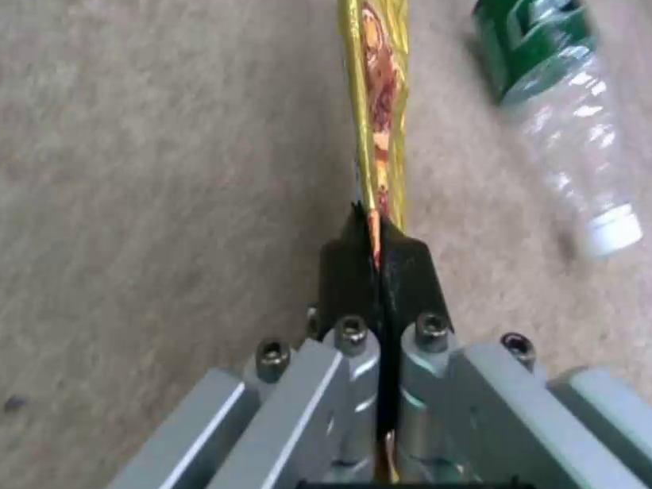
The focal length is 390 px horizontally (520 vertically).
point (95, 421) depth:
0.11 m
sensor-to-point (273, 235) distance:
0.15 m
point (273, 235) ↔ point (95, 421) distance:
0.07 m
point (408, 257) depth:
0.12 m
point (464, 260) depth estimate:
0.20 m
